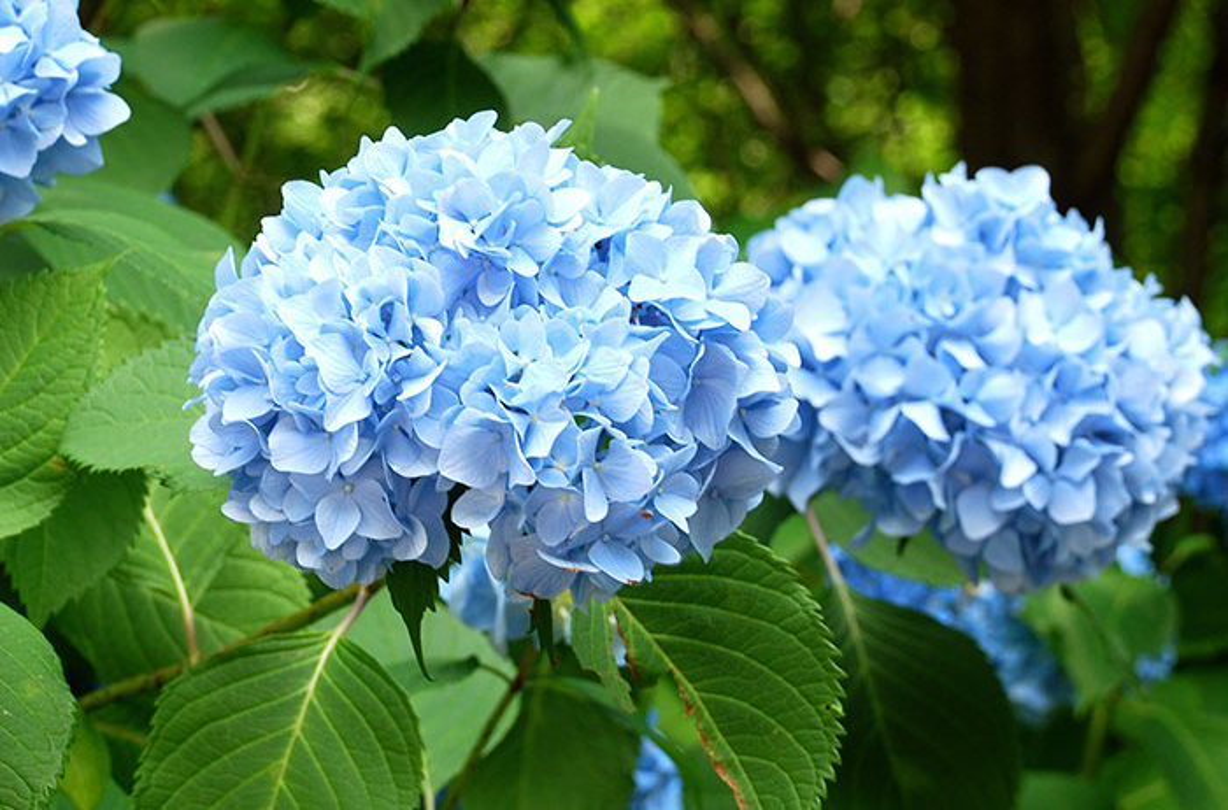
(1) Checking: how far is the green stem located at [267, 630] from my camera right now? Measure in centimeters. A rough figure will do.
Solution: It's 64 cm away.
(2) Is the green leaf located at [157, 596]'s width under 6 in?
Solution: Yes
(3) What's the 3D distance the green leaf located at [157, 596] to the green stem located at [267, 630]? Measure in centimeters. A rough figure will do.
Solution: About 9 cm apart.
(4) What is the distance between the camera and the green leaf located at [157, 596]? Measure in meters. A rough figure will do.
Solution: Somewhere near 0.71 m.
